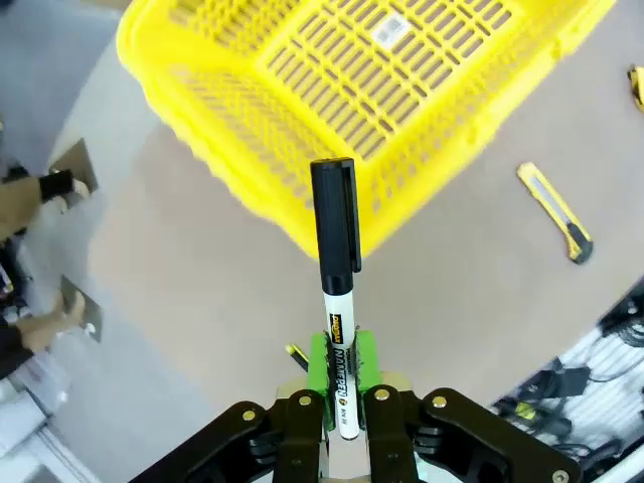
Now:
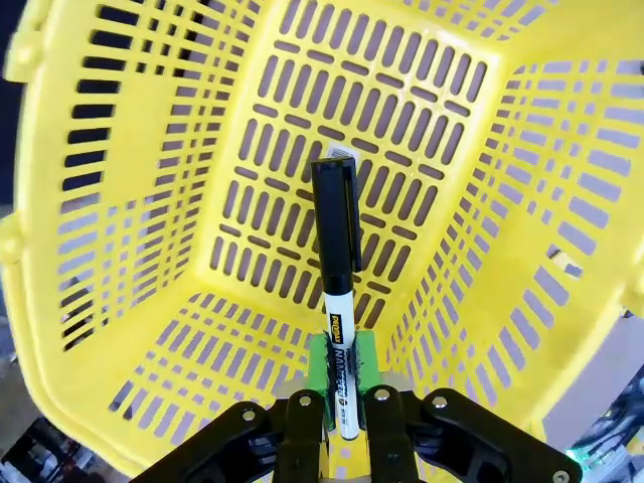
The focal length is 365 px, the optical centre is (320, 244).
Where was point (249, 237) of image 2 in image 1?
[307, 54]
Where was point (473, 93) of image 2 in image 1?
[497, 24]
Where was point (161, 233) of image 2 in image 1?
[260, 8]
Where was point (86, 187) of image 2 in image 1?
out of view
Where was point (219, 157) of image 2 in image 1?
out of view
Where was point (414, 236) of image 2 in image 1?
[425, 95]
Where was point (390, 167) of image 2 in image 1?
[426, 43]
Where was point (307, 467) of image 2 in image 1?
on the gripper
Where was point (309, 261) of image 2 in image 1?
[343, 84]
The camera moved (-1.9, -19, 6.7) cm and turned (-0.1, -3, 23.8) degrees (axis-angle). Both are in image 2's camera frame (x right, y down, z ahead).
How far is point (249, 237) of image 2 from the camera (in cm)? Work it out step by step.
Match in image 1: (307, 54)
Lens distortion: too large to triangulate
Estimated depth ≈ 31.1 cm
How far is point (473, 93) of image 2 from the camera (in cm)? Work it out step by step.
Match in image 1: (497, 24)
Lens distortion: too large to triangulate
Estimated depth ≈ 24.5 cm
